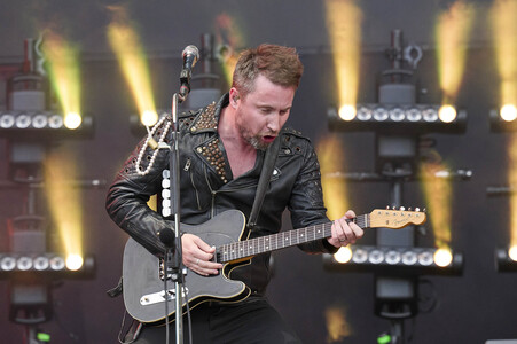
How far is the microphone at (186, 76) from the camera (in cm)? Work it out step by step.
Opposite edges: (189, 44), (185, 100)
Real size parallel to the image plane ≈ 16.1 cm
Size in pixels = √((189 - 185)² + (100 - 44)²) = 56 px
Focal length ≈ 2150 px
Distance from the camera = focal length · real size / size in pixels = 2150 · 16.1 / 56 = 618.1 cm
